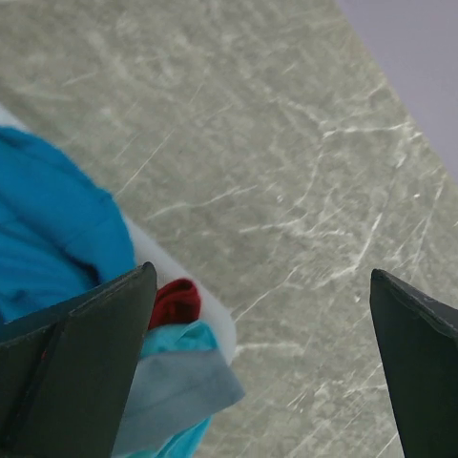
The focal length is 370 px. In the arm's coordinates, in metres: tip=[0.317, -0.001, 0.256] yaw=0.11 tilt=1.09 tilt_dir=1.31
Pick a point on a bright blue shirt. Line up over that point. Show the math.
Bright blue shirt: at (30, 219)
Where the gripper would land: (160, 270)
Offset right in the picture ≈ -0.079 m
Offset up in the picture ≈ 0.025 m
Picture right, in the arm's axes = (cos(yaw), sin(yaw)) = (cos(0.11), sin(0.11)) = (0.994, 0.110)
Picture up, in the arm's axes = (-sin(yaw), cos(yaw)) = (-0.110, 0.994)
Move = offset right × picture right + offset up × picture up = -0.079 × (0.994, 0.110) + 0.025 × (-0.110, 0.994) = (-0.081, 0.016) m
New position = tip + move = (0.317, -0.001) + (-0.081, 0.016) = (0.236, 0.015) m
Distance to move = √((-0.081)² + 0.016²) = 0.083 m
Lined up before moving (within 0.02 m)? 0.083 ≥ 0.02, so no
